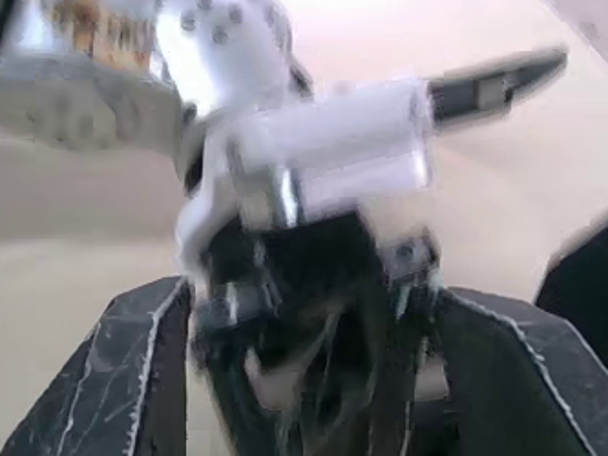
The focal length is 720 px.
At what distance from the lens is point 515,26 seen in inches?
15.94

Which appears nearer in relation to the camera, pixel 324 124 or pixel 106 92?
pixel 324 124

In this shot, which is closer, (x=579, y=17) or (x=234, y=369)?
(x=234, y=369)

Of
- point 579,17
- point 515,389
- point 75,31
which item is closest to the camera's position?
point 515,389

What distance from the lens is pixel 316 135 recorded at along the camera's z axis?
0.145 metres

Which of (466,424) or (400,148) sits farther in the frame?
(400,148)

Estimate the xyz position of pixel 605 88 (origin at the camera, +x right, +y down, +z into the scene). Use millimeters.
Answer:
(151, -70, 364)

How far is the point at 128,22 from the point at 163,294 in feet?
0.539

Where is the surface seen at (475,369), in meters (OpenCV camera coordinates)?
(0.020, 0.017, 0.087)

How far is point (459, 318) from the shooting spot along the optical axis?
0.091m

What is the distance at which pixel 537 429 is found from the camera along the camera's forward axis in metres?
0.072

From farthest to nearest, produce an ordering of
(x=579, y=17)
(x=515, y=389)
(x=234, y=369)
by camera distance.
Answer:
(x=579, y=17) → (x=234, y=369) → (x=515, y=389)

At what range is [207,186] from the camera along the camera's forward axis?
0.651 feet

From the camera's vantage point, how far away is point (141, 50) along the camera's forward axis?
0.747 ft

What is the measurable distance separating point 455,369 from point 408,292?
39mm

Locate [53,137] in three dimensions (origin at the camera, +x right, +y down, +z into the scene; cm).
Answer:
(-8.7, -3.2, 24.6)

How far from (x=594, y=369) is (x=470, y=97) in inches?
4.93

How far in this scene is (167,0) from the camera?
9.07 inches

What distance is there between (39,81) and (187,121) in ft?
0.168

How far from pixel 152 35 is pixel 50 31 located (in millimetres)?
33

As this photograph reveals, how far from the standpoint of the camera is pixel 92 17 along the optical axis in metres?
0.227

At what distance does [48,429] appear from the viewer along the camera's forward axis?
6.6 cm
